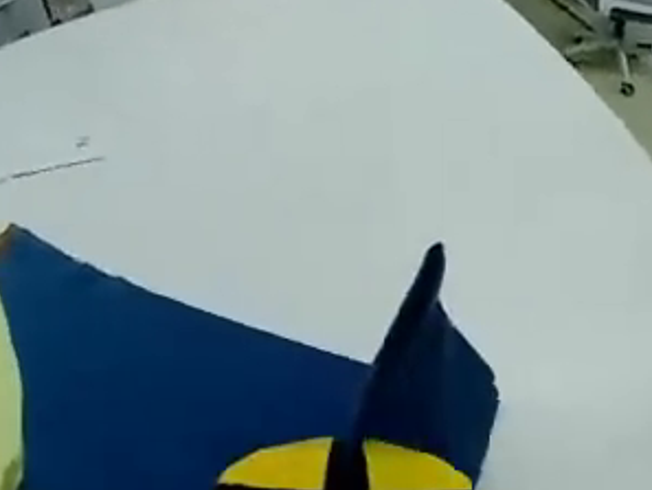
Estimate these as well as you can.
What's the length of the vector from the spot at (x=466, y=223) to the spot at (x=369, y=231)?
a. 61 mm
b. 34 mm
Answer: a
What is the distance between the camera and the spot at (x=369, y=231)?
a. 285 mm
b. 184 mm
Answer: a
What's the distance to the spot at (x=402, y=110) from the camera position?
a. 1045 mm
b. 629 mm
c. 228 mm
d. 379 mm
Answer: d
Would you say the spot at (x=124, y=390) lies more than 330 mm from where the camera is?
a. Yes
b. No
Answer: b
Check if the spot at (x=20, y=196) is closer to camera than the spot at (x=407, y=234).
a. No
b. Yes
Answer: a
From where this photo was taken, how far away is the spot at (x=466, y=223)?
a. 571 mm
b. 281 mm
Answer: b
Report the depth value at the spot at (x=97, y=372).
a. 474 mm
b. 107 mm
c. 998 mm
d. 225 mm
Answer: d
Could you work out the distance between the spot at (x=97, y=372) and the spot at (x=407, y=234)?
a. 383 mm
b. 199 mm
Answer: b
